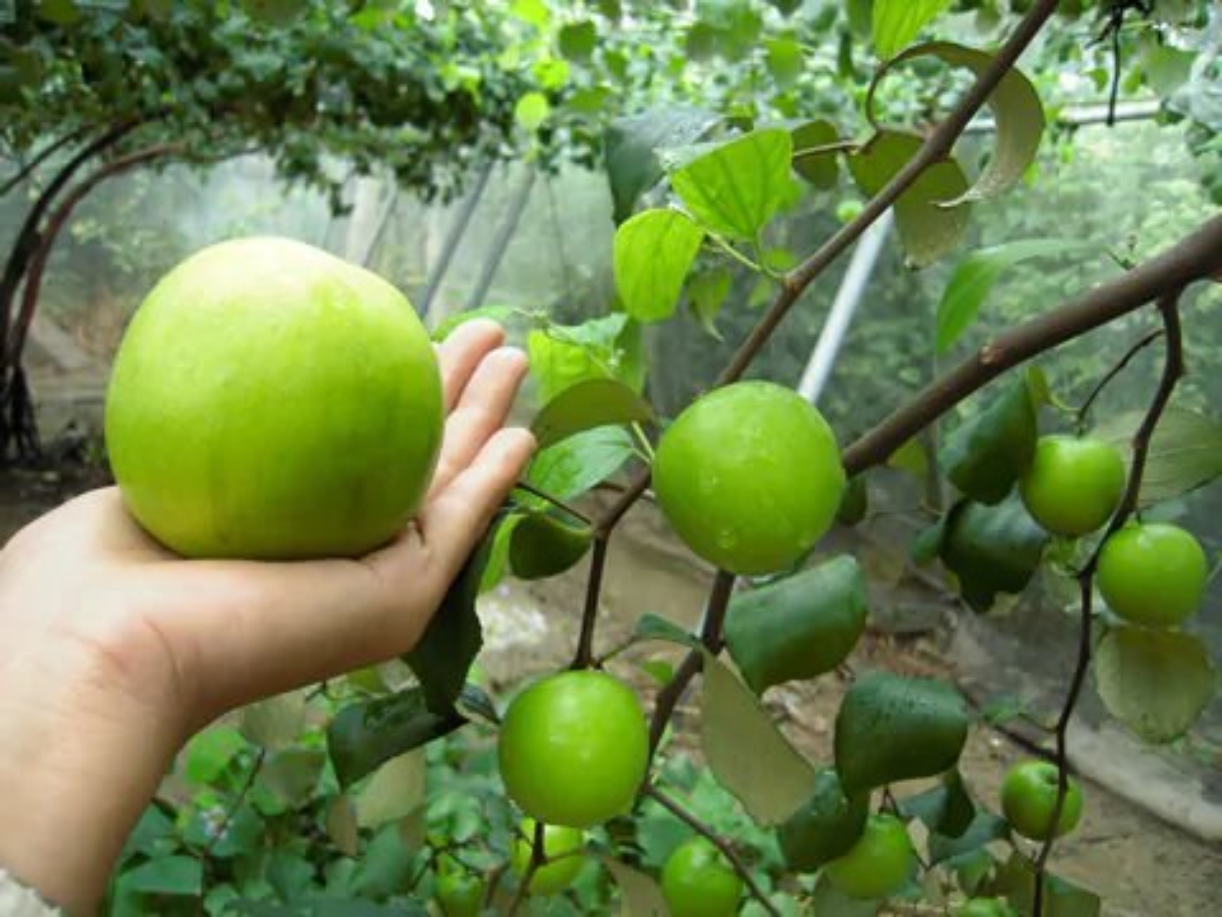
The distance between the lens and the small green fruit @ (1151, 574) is 55.3 centimeters.
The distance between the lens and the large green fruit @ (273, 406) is 45.9 centimeters.
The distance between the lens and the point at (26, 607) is 45.7 centimeters.
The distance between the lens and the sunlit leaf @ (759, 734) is 49.7 centimeters.
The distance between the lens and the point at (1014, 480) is 55.6 centimeters.
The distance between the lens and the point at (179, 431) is 46.0 centimeters.
